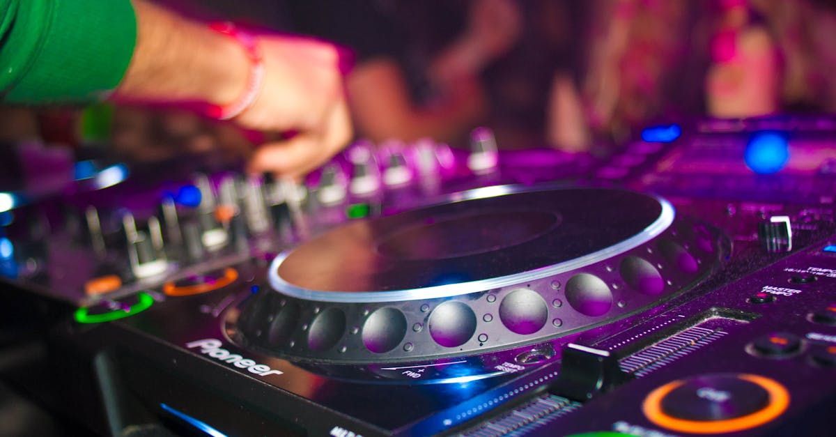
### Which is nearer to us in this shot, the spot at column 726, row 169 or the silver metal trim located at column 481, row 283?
The silver metal trim located at column 481, row 283

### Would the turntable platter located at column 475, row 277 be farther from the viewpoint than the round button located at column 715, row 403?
Yes

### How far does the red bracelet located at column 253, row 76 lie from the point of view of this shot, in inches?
31.8 in

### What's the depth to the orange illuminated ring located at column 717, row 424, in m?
0.326 m

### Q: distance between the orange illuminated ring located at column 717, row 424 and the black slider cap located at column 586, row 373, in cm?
5.9 cm

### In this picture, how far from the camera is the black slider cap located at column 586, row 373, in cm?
37.6 cm

